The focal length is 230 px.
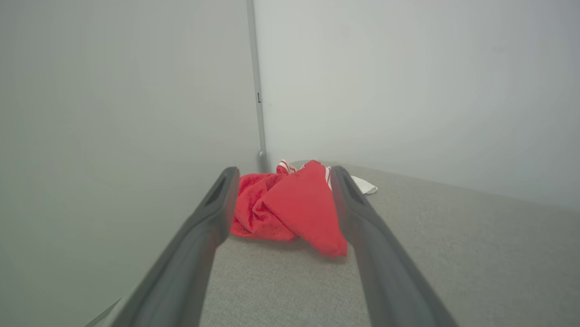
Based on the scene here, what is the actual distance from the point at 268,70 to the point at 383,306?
2.662 feet

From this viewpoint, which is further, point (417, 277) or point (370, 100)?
point (370, 100)

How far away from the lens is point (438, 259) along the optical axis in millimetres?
263

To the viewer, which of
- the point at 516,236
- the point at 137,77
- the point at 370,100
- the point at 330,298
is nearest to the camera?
the point at 330,298

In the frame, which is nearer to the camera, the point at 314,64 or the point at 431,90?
the point at 431,90

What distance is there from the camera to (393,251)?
0.207ft

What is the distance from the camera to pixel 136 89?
19.22 inches

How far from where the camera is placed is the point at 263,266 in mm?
283

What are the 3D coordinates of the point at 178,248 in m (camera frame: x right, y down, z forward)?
(-0.033, 0.025, 0.068)

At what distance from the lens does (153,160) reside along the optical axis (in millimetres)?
558

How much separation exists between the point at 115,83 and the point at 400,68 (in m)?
0.650

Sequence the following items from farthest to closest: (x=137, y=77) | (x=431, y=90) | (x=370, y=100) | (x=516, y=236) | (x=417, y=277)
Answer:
(x=370, y=100), (x=431, y=90), (x=137, y=77), (x=516, y=236), (x=417, y=277)

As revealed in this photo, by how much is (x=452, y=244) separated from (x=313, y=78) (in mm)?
577

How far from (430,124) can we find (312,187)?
0.439m

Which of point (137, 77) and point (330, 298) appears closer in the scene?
point (330, 298)

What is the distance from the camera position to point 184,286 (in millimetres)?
62

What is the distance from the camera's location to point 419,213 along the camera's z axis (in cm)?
33.6

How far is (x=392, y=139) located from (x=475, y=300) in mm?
500

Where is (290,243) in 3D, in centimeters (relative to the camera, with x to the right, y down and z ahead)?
(0.0, 10.6, 30.9)

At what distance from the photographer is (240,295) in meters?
0.256

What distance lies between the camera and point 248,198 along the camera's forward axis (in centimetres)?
32.1

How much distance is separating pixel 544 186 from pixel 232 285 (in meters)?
0.724

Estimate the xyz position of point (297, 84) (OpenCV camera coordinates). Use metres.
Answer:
(0.026, -0.260, 0.743)
